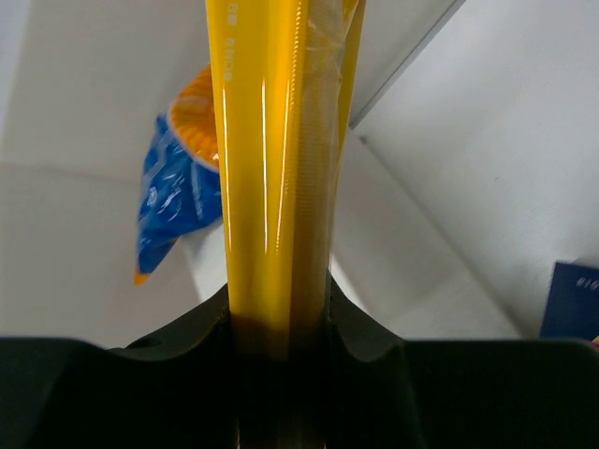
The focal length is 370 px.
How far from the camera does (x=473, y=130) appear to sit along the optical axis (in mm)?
594

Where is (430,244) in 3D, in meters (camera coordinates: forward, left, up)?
(0.566, -0.201, -0.026)

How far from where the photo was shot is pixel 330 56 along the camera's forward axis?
0.091 meters

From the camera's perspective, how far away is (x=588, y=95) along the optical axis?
1.606ft

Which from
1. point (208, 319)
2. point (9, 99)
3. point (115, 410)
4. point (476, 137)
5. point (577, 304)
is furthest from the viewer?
point (476, 137)

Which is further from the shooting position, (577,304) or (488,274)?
(488,274)

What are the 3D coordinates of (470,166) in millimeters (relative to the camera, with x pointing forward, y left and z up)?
(591, -276, 99)

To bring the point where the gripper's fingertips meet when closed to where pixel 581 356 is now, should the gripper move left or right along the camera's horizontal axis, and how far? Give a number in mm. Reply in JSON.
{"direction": "right", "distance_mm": 32}

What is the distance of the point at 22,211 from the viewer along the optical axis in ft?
1.659

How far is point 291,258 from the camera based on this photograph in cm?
9.5

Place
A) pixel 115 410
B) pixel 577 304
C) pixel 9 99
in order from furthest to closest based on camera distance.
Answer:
pixel 9 99
pixel 577 304
pixel 115 410

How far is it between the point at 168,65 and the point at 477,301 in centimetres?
54.8

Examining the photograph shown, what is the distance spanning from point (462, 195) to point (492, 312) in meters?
0.197

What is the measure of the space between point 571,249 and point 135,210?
666 millimetres

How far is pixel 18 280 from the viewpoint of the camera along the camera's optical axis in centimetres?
44.2

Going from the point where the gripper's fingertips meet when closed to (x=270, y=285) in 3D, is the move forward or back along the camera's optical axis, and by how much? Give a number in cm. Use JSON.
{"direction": "back", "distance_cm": 5.4}

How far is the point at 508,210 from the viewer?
1.780 feet

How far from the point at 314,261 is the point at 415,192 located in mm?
597

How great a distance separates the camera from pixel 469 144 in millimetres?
595

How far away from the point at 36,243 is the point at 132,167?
20.7 cm

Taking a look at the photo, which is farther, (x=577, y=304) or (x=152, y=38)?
(x=152, y=38)

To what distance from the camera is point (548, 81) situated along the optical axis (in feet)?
1.719

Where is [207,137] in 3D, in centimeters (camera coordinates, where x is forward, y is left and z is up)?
(37.3, 9.4, 9.2)

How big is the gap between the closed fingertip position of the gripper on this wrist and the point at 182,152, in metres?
0.323

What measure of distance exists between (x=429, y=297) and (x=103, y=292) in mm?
465

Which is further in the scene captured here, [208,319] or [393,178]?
[393,178]

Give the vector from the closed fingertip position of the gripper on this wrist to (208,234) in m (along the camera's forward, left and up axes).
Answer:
(0.314, 0.109, 0.009)
